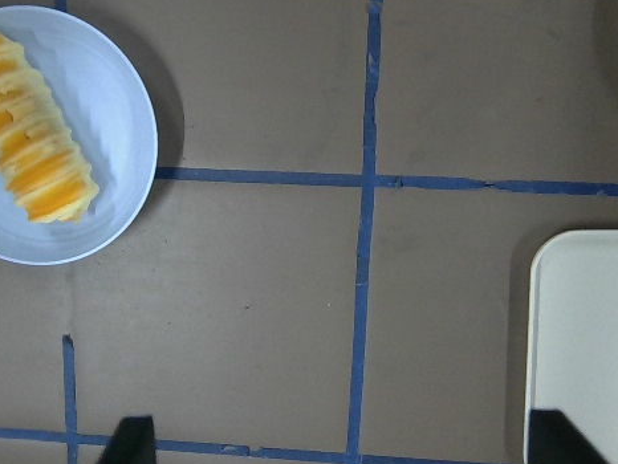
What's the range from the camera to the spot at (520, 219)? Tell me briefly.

In camera coordinates, the spot at (520, 219) has a depth of 48.2 centimetres.

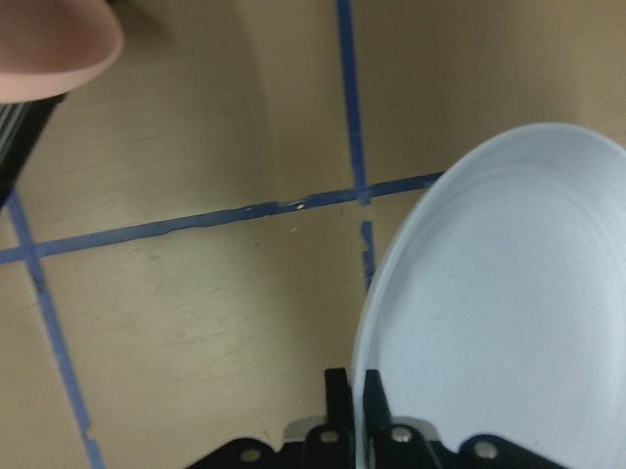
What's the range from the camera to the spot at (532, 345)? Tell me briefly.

In camera coordinates, the spot at (532, 345) has a depth of 22.6 centimetres.

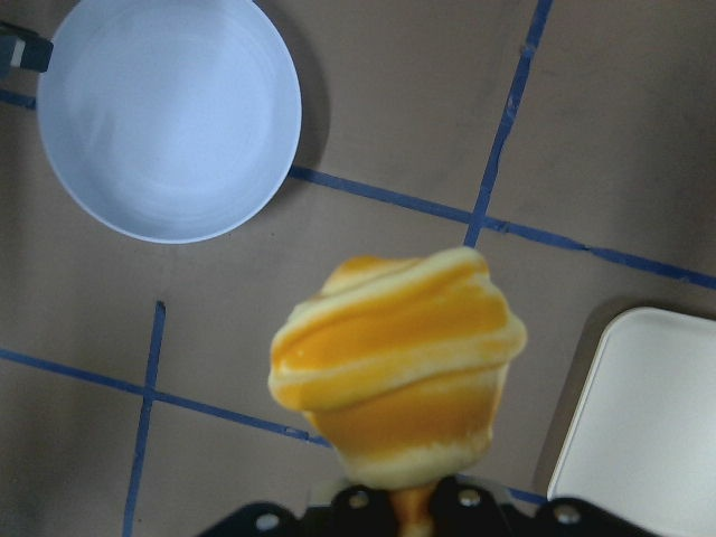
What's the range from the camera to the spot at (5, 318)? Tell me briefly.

In camera coordinates, the spot at (5, 318) has a depth of 48.8 centimetres.

